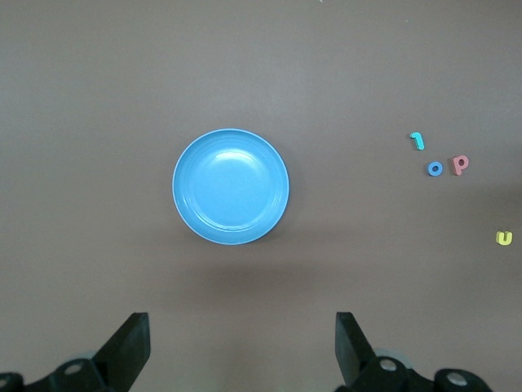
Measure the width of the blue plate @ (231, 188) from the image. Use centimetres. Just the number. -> 19.7
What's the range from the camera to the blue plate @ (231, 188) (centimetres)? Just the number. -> 55.4
